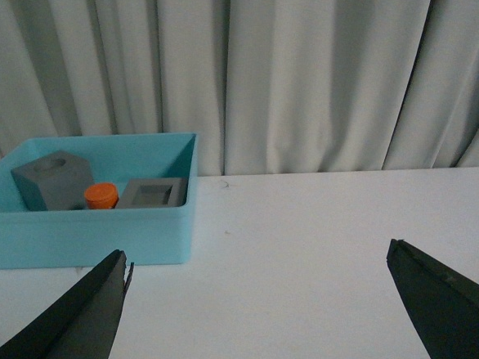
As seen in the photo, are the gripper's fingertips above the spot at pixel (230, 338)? yes
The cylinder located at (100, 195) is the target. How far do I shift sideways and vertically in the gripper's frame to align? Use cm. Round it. left 17 cm / down 18 cm
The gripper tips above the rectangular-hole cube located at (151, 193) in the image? no
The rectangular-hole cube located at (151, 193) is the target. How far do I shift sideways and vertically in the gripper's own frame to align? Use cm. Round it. left 10 cm / down 18 cm
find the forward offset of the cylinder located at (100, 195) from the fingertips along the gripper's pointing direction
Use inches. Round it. 12 in
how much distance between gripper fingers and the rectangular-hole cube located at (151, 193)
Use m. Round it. 0.38 m
